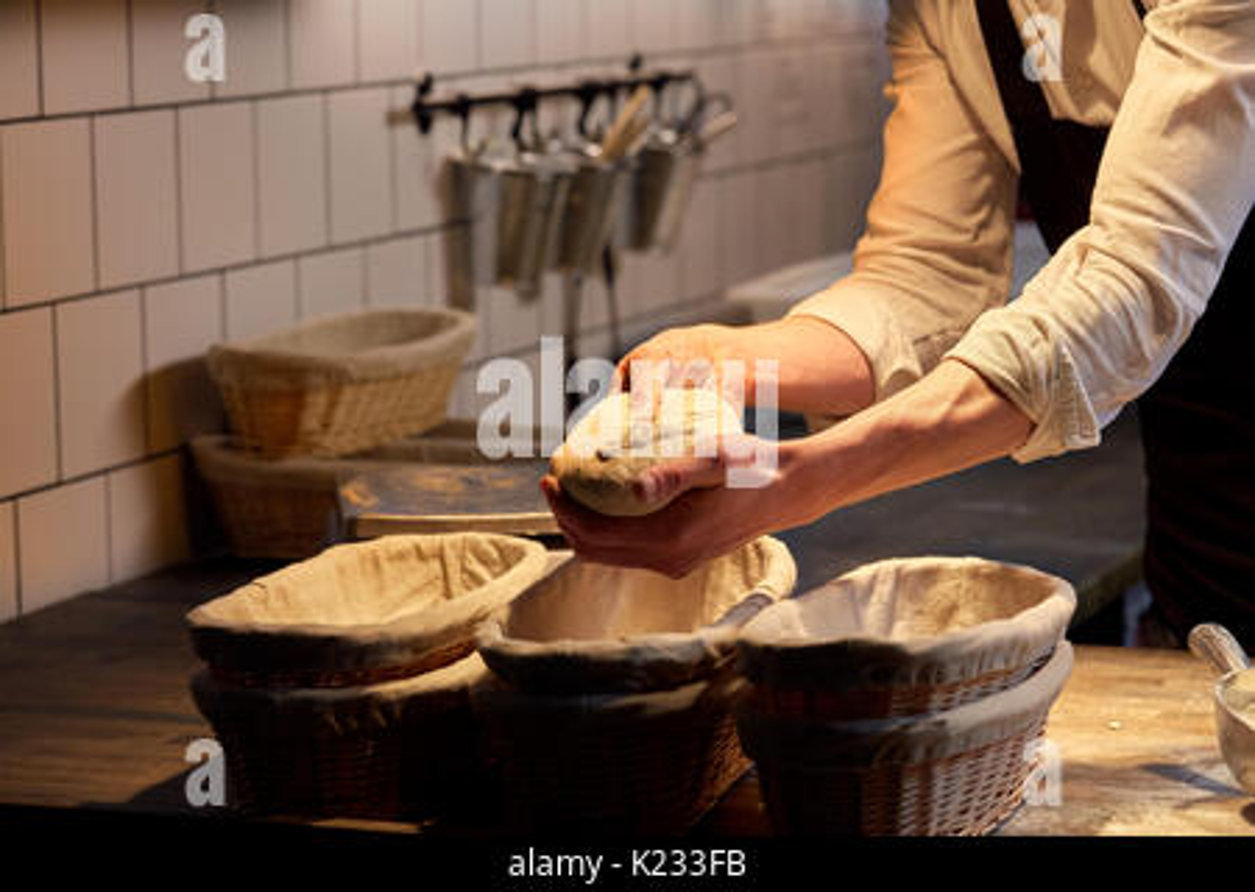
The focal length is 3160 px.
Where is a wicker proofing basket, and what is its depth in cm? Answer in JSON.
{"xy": [363, 611], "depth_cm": 210.0}
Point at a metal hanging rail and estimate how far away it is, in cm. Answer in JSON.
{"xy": [531, 96], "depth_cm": 346.2}
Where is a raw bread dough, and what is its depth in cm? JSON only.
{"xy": [637, 444], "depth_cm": 194.5}
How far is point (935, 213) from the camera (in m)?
2.292
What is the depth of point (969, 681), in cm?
191.2
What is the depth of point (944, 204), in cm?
229.4
